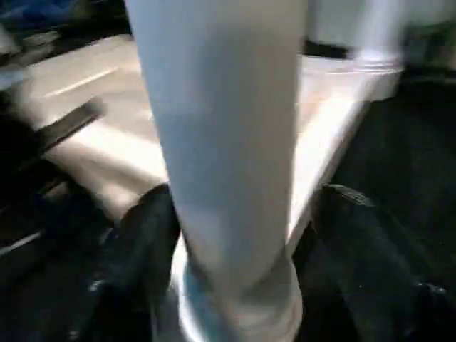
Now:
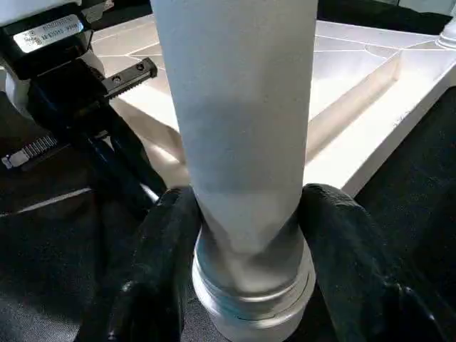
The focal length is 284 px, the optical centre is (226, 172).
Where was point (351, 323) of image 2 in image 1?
on the gripper
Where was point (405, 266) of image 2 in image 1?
on the gripper
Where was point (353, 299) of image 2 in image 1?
on the gripper
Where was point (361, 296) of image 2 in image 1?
on the gripper
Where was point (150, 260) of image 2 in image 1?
on the gripper
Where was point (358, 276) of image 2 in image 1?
on the gripper
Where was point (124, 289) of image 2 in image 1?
on the gripper
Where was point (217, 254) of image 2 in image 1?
on the gripper
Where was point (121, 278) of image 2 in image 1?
on the gripper
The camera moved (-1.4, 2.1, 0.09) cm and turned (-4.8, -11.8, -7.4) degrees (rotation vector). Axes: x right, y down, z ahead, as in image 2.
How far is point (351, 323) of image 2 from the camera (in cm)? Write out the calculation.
Match in image 1: it moves with the camera, so can't triangulate
Depth ≈ 7.1 cm
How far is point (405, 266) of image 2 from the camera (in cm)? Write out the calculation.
Match in image 1: it moves with the camera, so can't triangulate
Depth ≈ 6.4 cm
